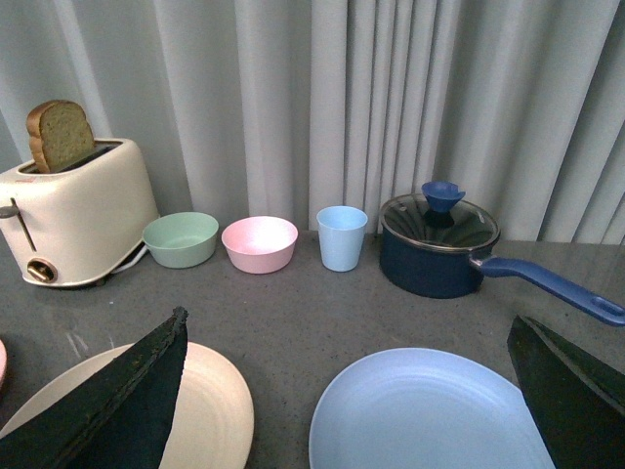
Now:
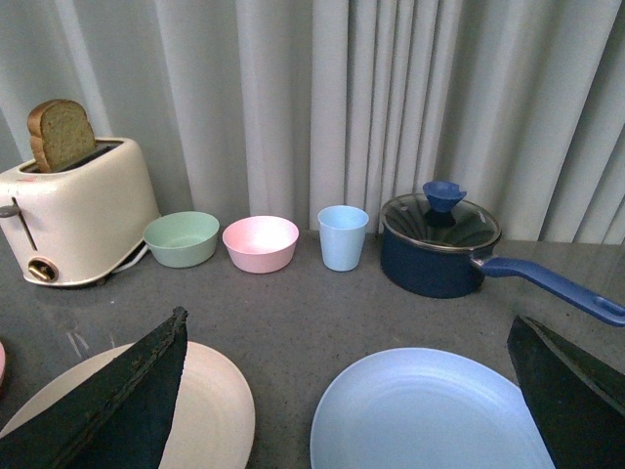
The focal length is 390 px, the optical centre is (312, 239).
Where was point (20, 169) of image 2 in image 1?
[19, 170]
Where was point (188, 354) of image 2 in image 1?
[188, 354]
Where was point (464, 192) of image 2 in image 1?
[463, 193]
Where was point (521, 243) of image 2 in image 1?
[520, 243]
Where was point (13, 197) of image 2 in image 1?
[12, 198]
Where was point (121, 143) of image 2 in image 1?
[120, 143]
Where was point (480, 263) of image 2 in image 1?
[479, 263]
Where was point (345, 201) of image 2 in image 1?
[344, 202]
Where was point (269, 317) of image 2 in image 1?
[268, 317]
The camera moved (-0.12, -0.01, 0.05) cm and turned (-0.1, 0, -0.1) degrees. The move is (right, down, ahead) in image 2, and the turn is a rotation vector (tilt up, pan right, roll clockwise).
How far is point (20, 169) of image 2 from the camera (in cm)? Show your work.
Match in image 1: (19, 170)
Lens distortion: small
Without the rotation = (19, 170) rotated by (0.1, 0, 0.1) degrees = (19, 169)
Parallax in x = 19 − 20 = -1 px, too small to triangulate
Depth ≈ 53.7 cm
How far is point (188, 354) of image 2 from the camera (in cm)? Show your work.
Match in image 1: (188, 354)
Lens distortion: small
Without the rotation = (188, 354) rotated by (0.1, 0, 0.1) degrees = (188, 353)
Parallax in y = 353 − 354 = -1 px, too small to triangulate
Depth ≈ 41.7 cm
